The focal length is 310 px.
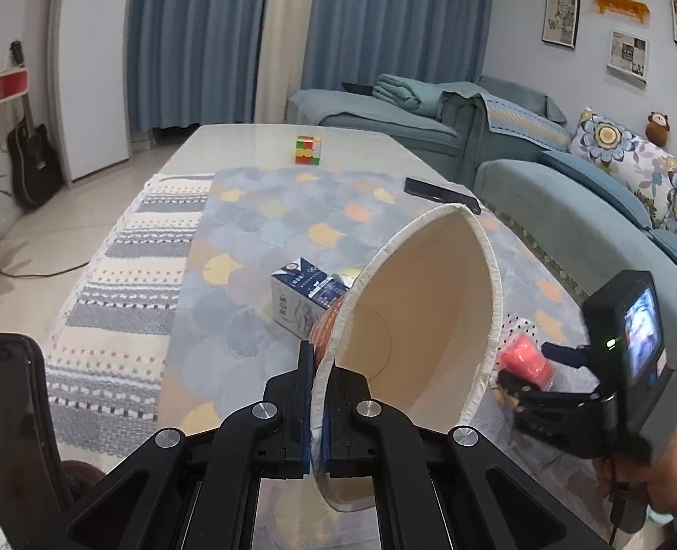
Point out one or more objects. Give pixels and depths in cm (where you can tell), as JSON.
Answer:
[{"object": "guitar", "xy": [31, 163]}, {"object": "large paper cup", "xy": [421, 323], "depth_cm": 14.1}]

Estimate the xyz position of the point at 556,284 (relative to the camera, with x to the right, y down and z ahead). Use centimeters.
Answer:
(36.1, 1.6, 41.6)

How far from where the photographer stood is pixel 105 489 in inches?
1.55

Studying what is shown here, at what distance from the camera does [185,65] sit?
152.0 centimetres

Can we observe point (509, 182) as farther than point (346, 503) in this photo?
Yes

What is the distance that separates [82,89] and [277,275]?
6.195 feet

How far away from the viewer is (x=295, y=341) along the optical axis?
0.27 meters

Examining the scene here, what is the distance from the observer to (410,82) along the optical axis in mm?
1445

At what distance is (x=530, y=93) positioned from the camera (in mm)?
1533

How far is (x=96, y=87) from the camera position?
1.10 m

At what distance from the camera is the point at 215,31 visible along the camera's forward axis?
1.45 metres

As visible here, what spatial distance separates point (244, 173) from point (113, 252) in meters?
0.31

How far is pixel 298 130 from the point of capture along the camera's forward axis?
0.94 meters

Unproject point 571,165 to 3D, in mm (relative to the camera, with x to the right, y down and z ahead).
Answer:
(1085, -497, 1055)

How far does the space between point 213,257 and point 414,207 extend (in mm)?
358

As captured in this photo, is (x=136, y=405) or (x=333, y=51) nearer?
(x=136, y=405)

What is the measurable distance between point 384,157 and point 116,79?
168.5 cm

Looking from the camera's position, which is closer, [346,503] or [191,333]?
[346,503]
